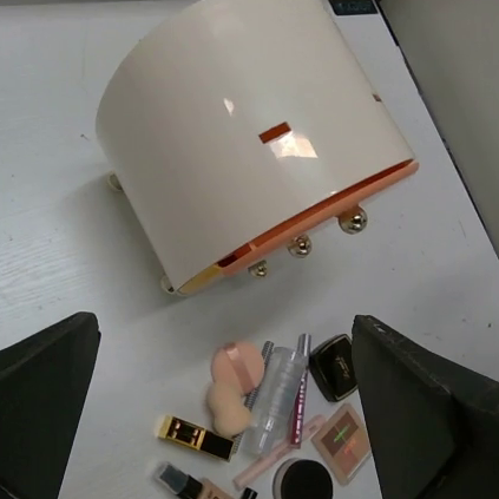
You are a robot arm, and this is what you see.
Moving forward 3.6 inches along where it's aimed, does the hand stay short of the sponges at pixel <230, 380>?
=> Yes
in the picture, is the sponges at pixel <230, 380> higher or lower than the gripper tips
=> Lower
